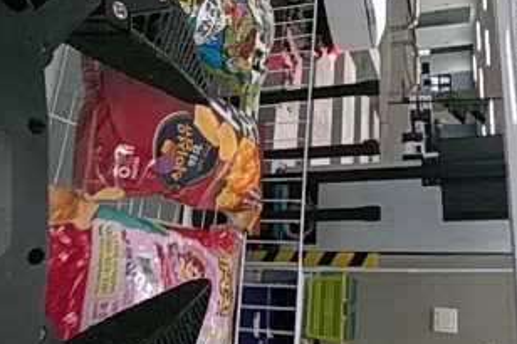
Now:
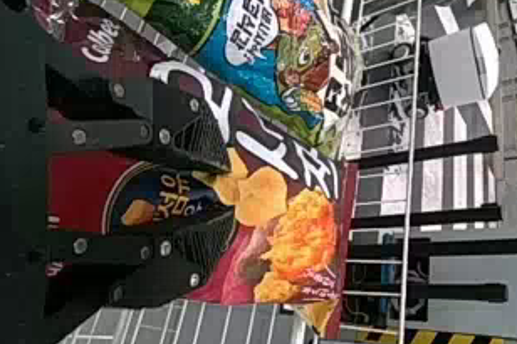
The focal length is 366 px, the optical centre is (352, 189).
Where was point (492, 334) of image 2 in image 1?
[368, 250]
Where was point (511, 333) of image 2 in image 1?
[382, 247]
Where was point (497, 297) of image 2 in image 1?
[372, 217]
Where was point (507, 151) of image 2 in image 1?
[392, 96]
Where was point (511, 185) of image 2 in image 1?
[393, 128]
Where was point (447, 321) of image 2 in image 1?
[332, 240]
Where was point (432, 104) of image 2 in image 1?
[325, 47]
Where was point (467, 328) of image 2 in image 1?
[348, 244]
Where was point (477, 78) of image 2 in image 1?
[367, 27]
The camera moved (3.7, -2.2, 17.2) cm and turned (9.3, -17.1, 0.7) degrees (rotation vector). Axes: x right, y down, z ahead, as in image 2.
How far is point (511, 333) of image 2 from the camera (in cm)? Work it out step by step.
In image 1: (382, 247)
Lens distortion: small
Without the rotation = (382, 247) rotated by (-9.3, 17.1, -0.7) degrees = (504, 316)
Disparity in y = 316 - 333 = -17 px
Pixels from centre = 316 - 189 = 127 px
Depth = (focal length * move down - pixels from centre * move ahead) / disparity = (366 * (-2.2) - 127 * 17.2) / (-17) = (-805.2 - 2184.4) / (-17) = -2989.6 / (-17) = 175.9 cm
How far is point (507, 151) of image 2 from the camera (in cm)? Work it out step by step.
In image 1: (392, 96)
Lens distortion: small
Without the rotation = (392, 96) rotated by (-9.3, 17.1, -0.7) degrees = (506, 152)
Disparity in x = 506 - 507 = -1 px, too small to triangulate
Depth by eye: about 689.6 cm
